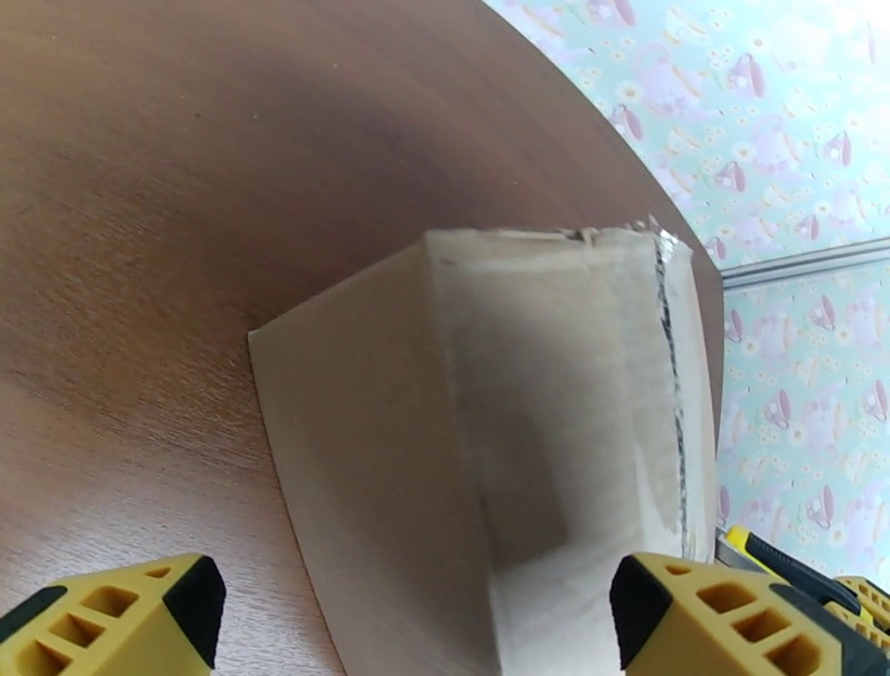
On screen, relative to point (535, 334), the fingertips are lower.
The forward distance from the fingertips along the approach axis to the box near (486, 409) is 2.5 cm.
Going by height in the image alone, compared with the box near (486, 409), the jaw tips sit lower.
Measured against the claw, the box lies right.
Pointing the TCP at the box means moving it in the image up.
